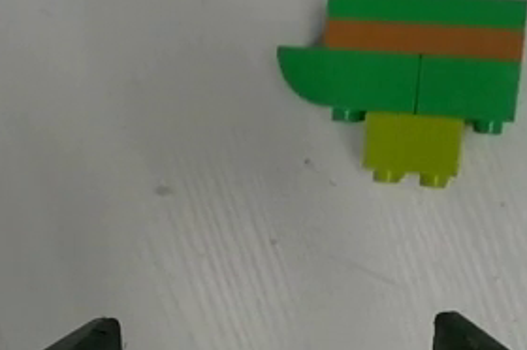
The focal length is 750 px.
At its longest, the tiny yellow-green lego at <405, 142> measures roughly 0.031 m.
The real-world width of the tiny yellow-green lego at <405, 142> is close to 0.018 m.
The scene depth at the green brick at <347, 4> is 0.239 m.
The segment joining the green brick at <347, 4> and the tiny yellow-green lego at <405, 142> has a length of 0.048 m.
